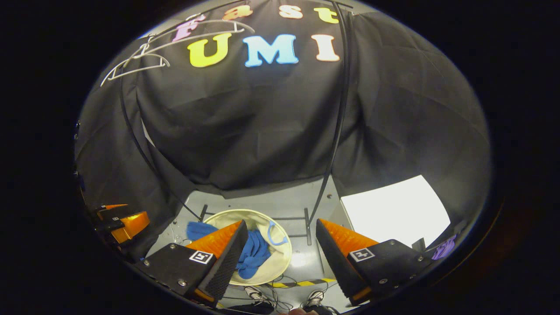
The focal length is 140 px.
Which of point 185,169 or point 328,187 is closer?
point 185,169

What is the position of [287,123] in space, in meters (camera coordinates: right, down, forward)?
(0.033, -0.273, 0.862)

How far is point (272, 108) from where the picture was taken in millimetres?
795

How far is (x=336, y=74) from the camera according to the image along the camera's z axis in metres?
0.672

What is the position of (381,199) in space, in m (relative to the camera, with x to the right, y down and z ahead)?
(0.351, 0.155, 0.386)

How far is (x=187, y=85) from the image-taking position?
1.907ft

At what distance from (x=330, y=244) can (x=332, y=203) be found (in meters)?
1.043

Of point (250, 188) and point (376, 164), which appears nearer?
point (376, 164)

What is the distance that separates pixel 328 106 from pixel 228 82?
64.5 centimetres

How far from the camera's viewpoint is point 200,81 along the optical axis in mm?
589

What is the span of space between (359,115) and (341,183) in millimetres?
653

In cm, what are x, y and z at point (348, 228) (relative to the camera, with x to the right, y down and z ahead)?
(20.6, 23.5, 34.9)

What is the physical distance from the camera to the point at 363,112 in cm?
73.2

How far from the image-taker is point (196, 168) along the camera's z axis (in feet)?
3.106

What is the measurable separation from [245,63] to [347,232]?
3.017 feet

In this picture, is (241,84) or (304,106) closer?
(241,84)

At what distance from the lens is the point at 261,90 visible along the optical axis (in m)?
0.723

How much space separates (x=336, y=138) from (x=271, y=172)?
0.781 metres

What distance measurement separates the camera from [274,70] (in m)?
0.666

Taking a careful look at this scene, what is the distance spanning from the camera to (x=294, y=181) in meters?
1.211

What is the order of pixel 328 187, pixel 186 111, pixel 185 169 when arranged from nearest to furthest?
pixel 186 111, pixel 185 169, pixel 328 187

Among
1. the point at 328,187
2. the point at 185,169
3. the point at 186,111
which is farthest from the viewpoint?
the point at 328,187

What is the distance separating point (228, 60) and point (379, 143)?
106.2 cm
